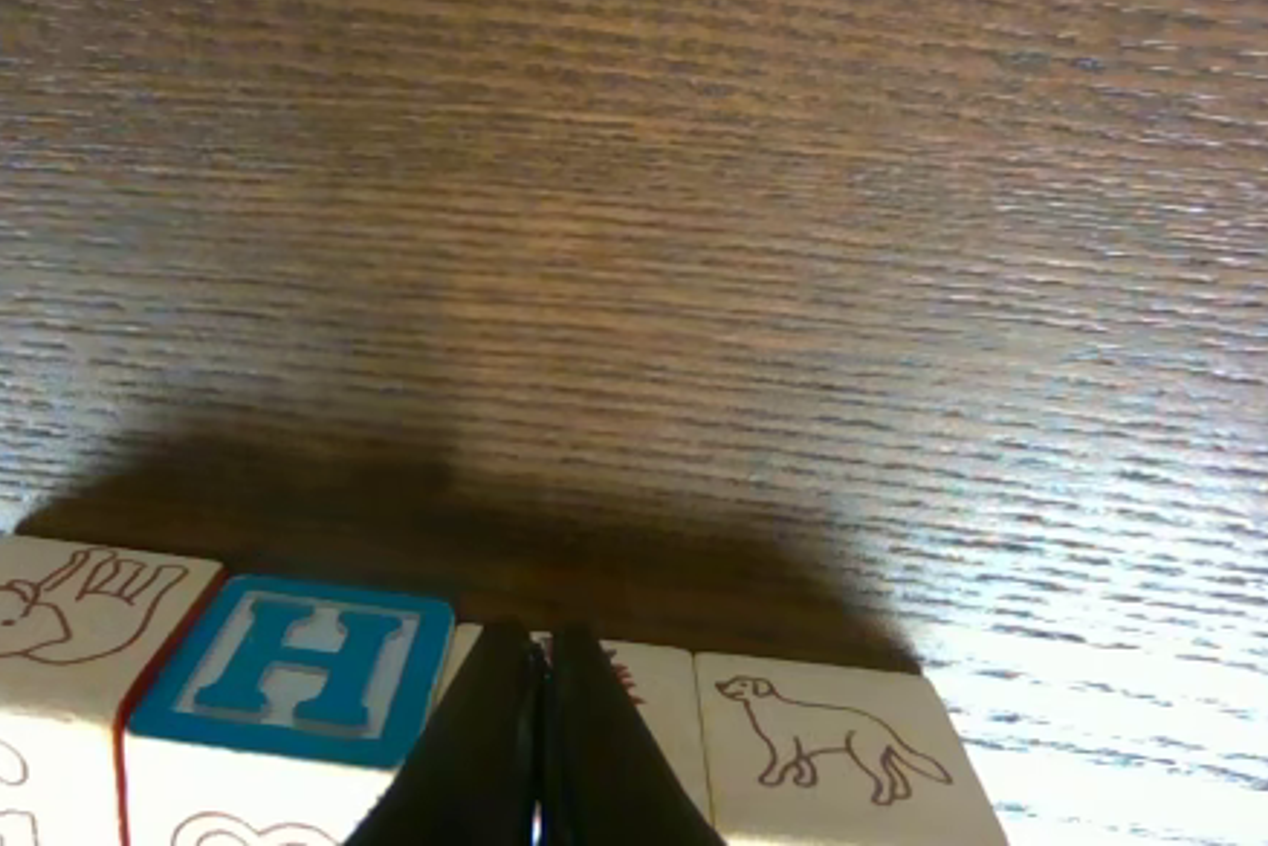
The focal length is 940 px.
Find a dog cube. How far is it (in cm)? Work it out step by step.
Location: (840, 769)
Edges: (707, 750), (962, 750)
Size in pixels = 962 - 707 = 255 px
Physical size ≈ 3.0 cm
Distance = focal length * physical size / size in pixels = 940 * 3.0 / 255 = 11.1 cm
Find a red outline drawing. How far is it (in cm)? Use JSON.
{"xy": [62, 618], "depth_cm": 10.8}
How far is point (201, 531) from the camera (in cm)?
12.2
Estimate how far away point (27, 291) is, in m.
0.114
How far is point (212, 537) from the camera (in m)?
0.122
